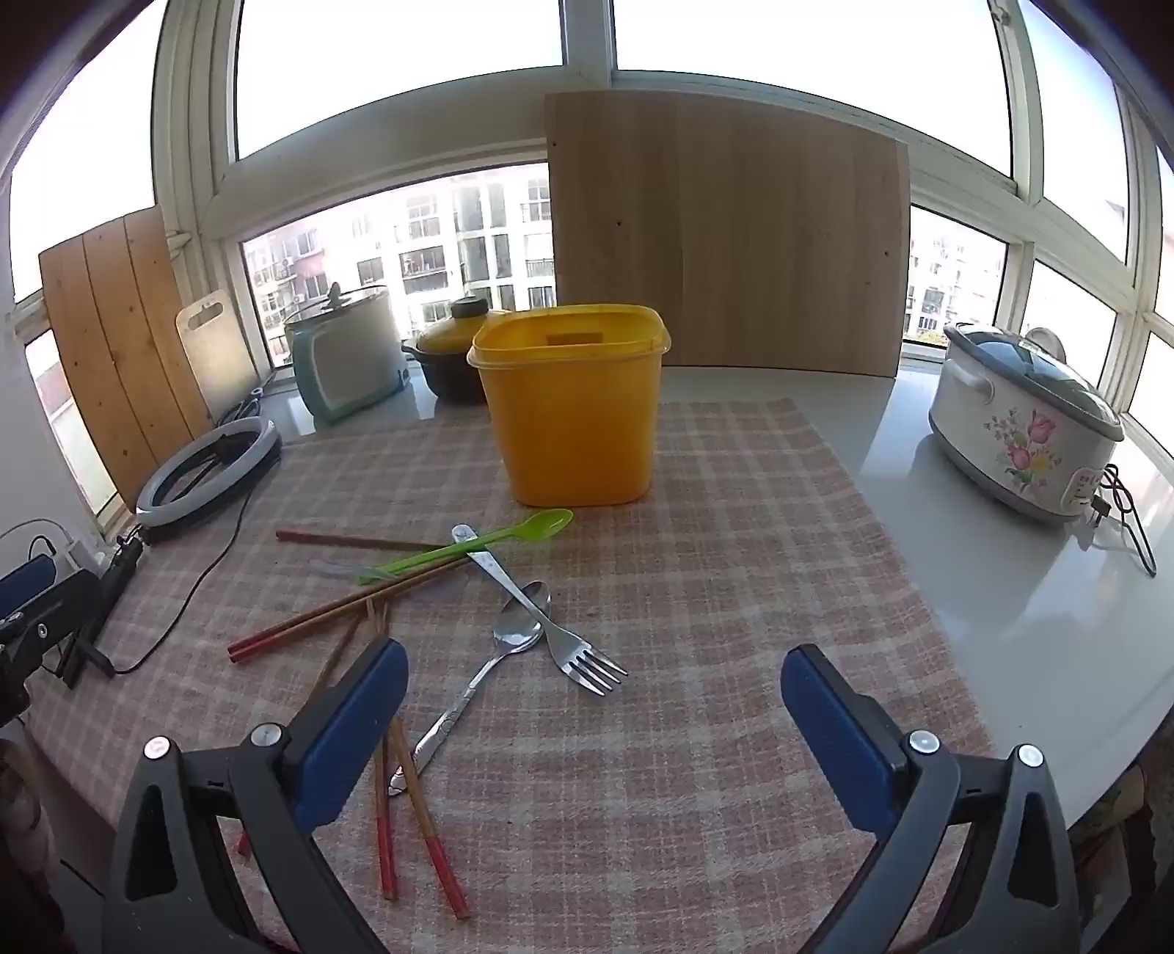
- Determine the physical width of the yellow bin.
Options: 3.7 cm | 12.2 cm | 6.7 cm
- 12.2 cm
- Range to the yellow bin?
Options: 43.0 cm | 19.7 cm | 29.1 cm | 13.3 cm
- 29.1 cm
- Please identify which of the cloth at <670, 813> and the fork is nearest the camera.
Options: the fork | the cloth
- the cloth
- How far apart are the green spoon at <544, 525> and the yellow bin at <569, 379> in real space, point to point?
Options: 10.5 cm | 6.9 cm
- 10.5 cm
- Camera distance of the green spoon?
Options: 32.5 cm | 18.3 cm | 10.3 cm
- 32.5 cm
